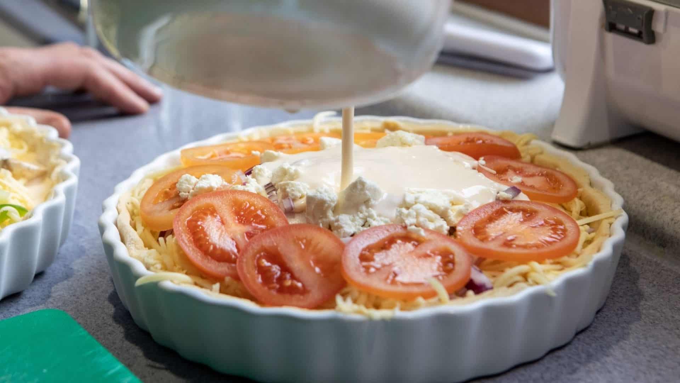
[INFO] est. distance pixel (605, 38) to the tomato slice @ (404, 261): 248 millimeters
[INFO] depth reading for pixel (356, 186): 597 millimeters
[INFO] the tomato slice @ (404, 261) camera range: 567 millimeters
[INFO] pixel (209, 257) depth estimate: 586 millimeters
[INFO] depth at pixel (605, 38): 723 millimeters
[INFO] real distance pixel (356, 186) to pixel (209, 257): 86 millimeters
[INFO] range to pixel (10, 245): 622 millimeters
